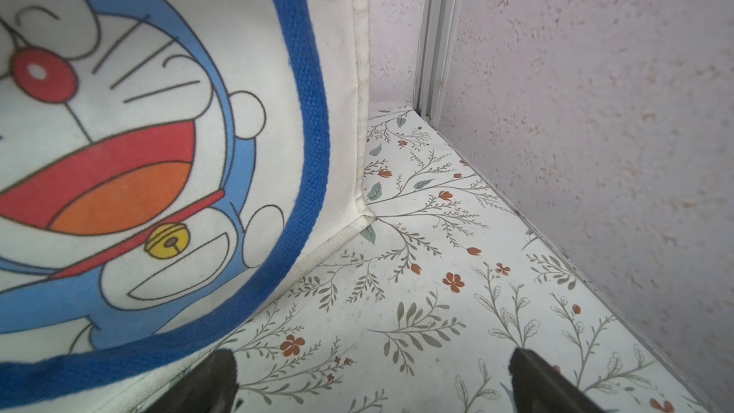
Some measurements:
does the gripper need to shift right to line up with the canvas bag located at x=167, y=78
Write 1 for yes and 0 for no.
0
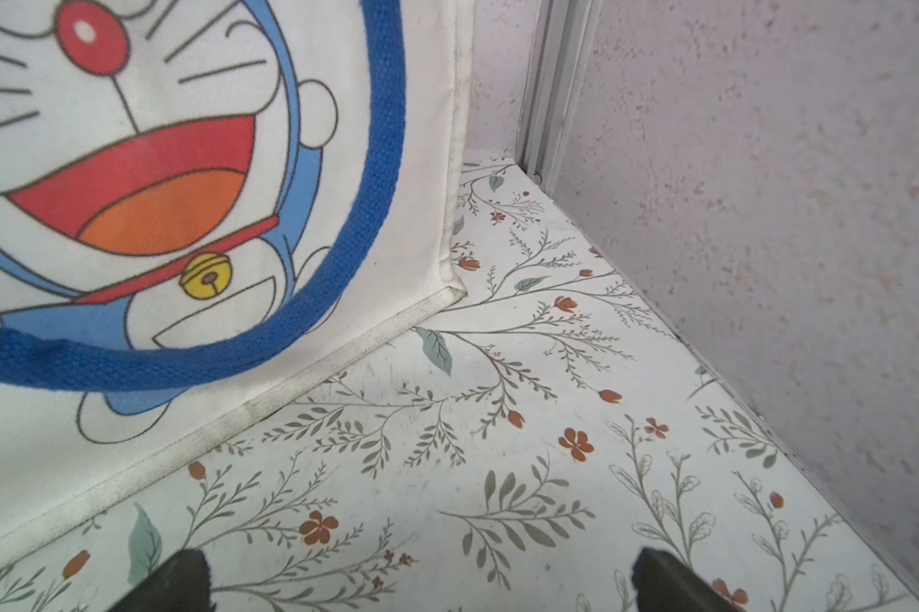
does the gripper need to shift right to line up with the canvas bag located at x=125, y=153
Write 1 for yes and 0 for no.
0
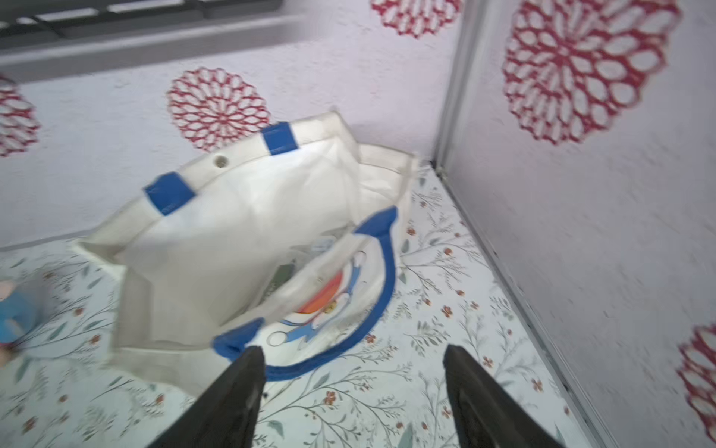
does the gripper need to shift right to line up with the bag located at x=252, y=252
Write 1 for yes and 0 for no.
0
